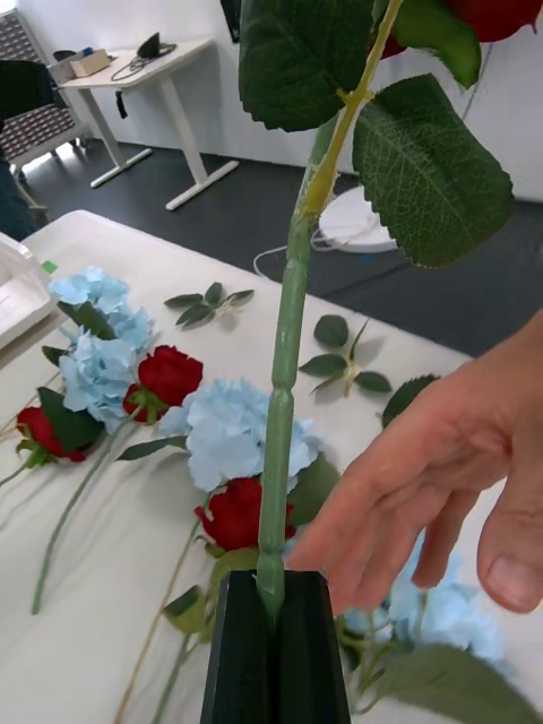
Input: Point (247, 454) or point (207, 251), farther from camera?
Output: Point (207, 251).
Input: How far off is point (434, 278) from whoever took this picture?
Output: 5.6 ft.
Input: Depth reading at point (43, 343)?
Output: 2.4 ft.
Input: Going by depth from the camera, is point (149, 188) the nearer one relative to point (136, 55)? True or false?
Output: False.
Input: Depth to point (334, 286), please.
Output: 6.1 ft.
Input: Point (149, 188) and point (434, 278): distance?
Output: 7.3 ft.
